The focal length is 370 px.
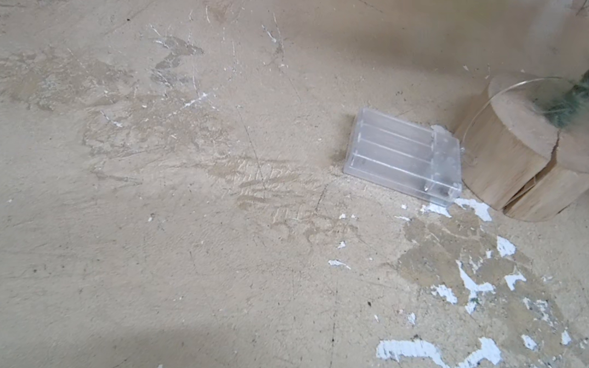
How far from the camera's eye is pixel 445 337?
19.5 centimetres

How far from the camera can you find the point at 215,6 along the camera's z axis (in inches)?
13.82

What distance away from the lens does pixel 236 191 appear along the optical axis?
22.8cm

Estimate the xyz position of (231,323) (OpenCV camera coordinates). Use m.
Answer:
(-0.031, 0.065, 0.178)

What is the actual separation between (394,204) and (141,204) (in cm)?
15.8

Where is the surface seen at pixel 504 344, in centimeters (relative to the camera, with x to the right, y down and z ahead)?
(11.8, 8.4, 20.0)

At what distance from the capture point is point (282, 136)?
0.871ft

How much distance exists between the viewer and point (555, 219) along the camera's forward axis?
0.879 feet

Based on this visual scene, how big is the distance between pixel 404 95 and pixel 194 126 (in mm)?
181

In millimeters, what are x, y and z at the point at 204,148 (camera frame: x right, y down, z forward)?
(-58, -20, 244)

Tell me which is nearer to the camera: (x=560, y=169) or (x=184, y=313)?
(x=184, y=313)

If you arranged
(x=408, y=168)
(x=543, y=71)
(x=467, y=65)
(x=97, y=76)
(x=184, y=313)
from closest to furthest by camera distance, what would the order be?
(x=184, y=313) < (x=408, y=168) < (x=97, y=76) < (x=467, y=65) < (x=543, y=71)

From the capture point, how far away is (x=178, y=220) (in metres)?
0.208

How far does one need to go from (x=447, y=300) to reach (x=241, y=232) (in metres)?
0.125

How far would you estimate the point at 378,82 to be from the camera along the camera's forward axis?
33.0 centimetres

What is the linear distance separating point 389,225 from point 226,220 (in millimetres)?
103

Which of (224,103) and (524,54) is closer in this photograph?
(224,103)

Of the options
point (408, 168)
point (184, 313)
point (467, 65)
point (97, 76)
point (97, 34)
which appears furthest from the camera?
point (467, 65)

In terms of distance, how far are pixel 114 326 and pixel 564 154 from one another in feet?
0.891

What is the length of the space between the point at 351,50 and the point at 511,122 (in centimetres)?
16.2

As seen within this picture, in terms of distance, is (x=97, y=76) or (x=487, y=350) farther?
(x=97, y=76)

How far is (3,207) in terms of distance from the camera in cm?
19.2

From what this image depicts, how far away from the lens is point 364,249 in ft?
0.721
